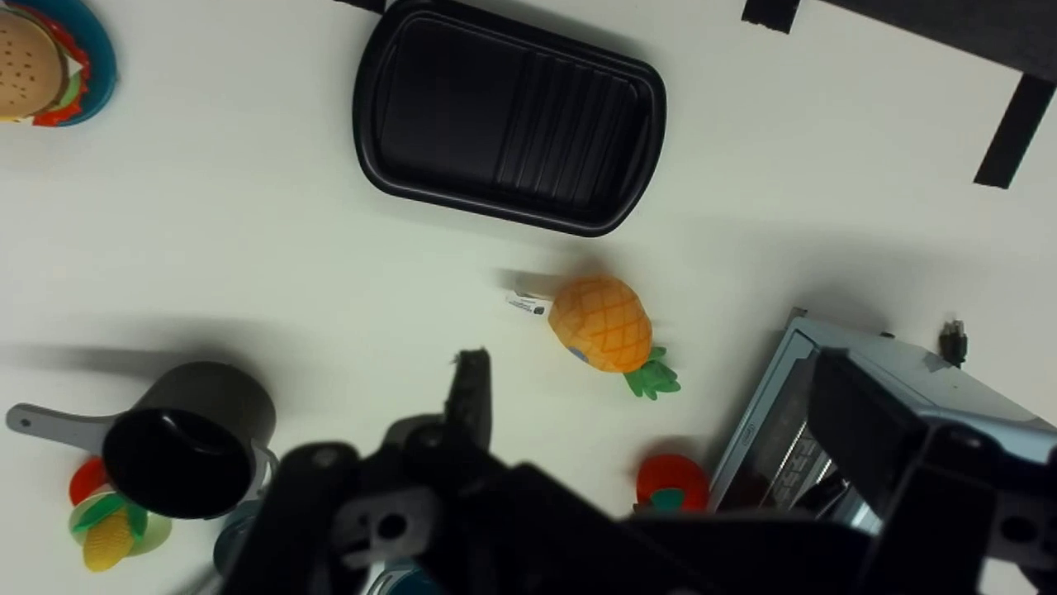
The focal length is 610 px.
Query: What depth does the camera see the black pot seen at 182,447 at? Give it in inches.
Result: Roughly 22.1 inches.
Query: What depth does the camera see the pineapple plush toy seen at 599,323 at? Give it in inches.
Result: Roughly 20.7 inches.
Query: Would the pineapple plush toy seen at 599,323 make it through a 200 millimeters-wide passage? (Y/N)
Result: Y.
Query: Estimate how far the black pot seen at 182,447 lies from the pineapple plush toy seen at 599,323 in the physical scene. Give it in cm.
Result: Roughly 40.2 centimeters.
